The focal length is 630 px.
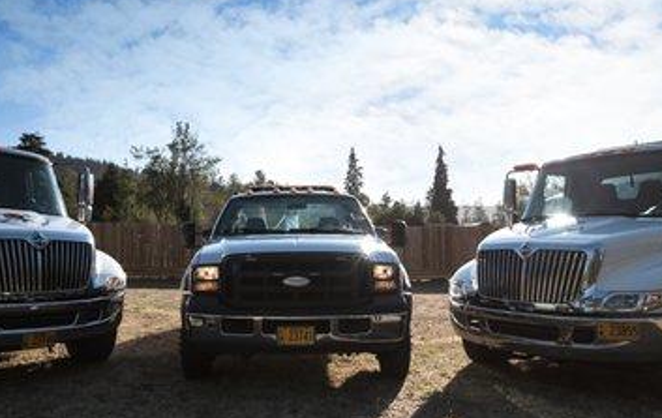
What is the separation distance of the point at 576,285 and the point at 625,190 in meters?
1.73

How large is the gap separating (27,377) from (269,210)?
10.4 ft

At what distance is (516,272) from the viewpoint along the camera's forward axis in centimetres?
642

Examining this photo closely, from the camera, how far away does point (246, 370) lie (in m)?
7.14

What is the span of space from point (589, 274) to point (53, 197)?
19.2ft

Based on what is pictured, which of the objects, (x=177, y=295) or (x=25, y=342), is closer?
(x=25, y=342)

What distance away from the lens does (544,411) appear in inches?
232

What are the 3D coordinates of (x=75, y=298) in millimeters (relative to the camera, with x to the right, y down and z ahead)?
(-2525, 891, 6138)

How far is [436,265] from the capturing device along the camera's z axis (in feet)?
69.0

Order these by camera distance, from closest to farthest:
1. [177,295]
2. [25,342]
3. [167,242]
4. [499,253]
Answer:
[25,342] < [499,253] < [177,295] < [167,242]

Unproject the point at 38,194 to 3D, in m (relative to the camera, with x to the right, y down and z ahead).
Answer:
(-3.46, -0.17, 7.25)

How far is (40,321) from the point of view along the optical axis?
5831mm

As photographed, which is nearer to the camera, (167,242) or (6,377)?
(6,377)

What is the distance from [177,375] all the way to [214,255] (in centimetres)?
165

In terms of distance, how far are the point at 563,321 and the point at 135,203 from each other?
29.6m

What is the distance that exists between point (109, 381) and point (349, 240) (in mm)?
2875

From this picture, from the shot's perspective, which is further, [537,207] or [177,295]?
[177,295]

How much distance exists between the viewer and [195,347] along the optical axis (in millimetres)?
5872

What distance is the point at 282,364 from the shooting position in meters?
7.57

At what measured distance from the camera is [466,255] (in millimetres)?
21249

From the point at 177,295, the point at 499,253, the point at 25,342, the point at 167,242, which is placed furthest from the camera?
the point at 167,242

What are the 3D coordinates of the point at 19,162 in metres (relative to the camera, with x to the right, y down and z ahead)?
(-3.69, -0.55, 7.24)

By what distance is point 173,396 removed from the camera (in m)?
5.98
